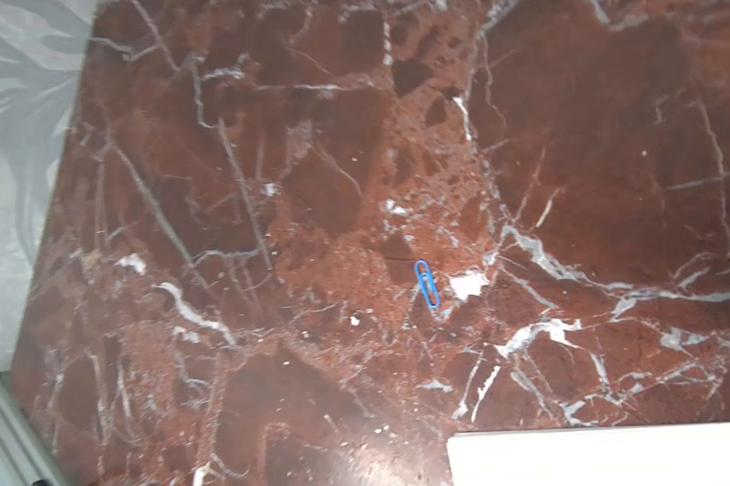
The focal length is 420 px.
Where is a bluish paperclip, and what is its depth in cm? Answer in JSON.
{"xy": [426, 281], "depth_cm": 24.6}
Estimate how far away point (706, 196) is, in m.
0.180
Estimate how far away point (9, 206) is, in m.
0.544
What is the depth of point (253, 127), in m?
0.332
